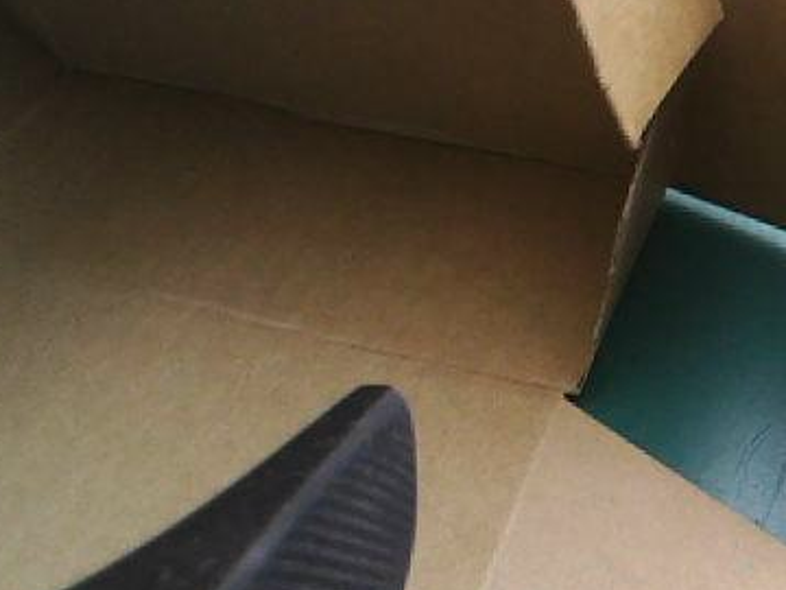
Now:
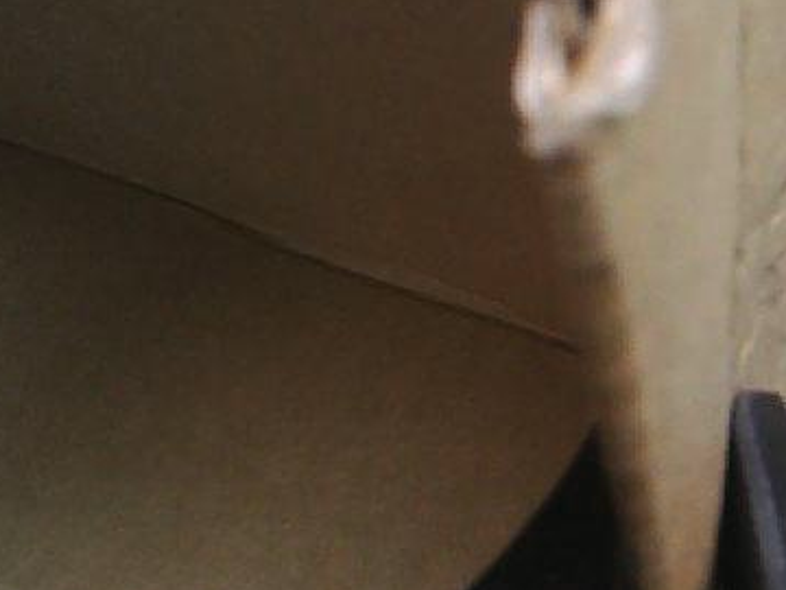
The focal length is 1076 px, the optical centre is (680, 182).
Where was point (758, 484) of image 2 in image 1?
on the gripper
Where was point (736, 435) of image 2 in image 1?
on the gripper
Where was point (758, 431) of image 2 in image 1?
on the gripper
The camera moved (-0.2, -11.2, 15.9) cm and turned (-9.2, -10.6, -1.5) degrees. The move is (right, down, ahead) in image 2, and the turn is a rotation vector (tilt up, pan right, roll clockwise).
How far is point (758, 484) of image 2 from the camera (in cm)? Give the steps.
In image 1: it moves with the camera, so can't triangulate
Depth ≈ 9.6 cm
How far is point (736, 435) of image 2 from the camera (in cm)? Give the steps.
In image 1: it moves with the camera, so can't triangulate
Depth ≈ 10.5 cm
